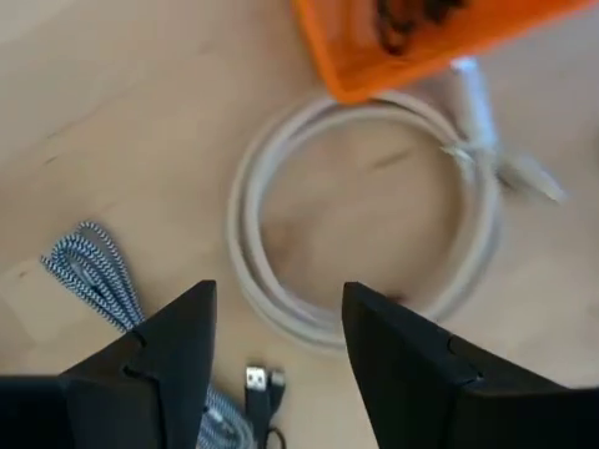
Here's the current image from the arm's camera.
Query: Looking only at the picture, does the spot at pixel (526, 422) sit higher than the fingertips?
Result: no
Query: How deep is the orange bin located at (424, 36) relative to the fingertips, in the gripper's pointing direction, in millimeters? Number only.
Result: 115
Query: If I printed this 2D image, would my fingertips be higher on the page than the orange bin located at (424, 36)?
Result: no
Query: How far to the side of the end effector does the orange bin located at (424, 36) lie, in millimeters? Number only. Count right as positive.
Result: +77
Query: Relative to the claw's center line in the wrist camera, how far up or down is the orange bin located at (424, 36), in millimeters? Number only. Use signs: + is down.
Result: -76
